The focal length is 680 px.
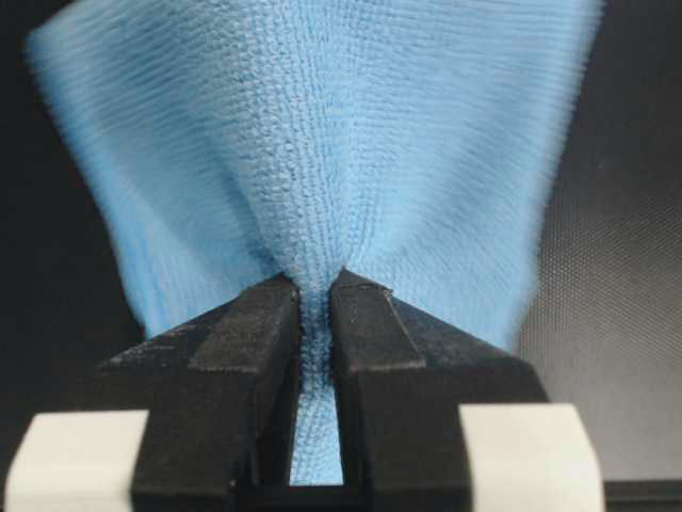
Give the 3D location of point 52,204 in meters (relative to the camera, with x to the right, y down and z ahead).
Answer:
(-0.078, -0.013, 0.190)

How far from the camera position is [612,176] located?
18.8 cm

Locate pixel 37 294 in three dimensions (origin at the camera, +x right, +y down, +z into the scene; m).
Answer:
(-0.085, 0.013, 0.198)

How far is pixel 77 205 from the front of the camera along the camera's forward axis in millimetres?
189

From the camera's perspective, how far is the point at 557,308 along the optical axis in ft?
0.66

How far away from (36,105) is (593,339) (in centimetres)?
17.2

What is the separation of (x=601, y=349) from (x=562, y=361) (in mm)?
12

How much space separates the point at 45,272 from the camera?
0.645 ft

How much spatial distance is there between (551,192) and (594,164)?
0.01 meters

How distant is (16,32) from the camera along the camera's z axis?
0.573ft

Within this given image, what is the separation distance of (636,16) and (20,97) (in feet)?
0.54

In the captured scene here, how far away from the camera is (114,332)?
20.0 centimetres

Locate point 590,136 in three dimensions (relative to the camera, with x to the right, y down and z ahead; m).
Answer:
(0.072, -0.032, 0.185)

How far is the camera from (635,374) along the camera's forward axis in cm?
20.7

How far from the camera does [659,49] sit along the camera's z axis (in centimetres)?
17.9

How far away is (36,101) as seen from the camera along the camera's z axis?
180 mm

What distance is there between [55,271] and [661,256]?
0.17 meters

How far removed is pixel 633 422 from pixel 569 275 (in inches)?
2.15
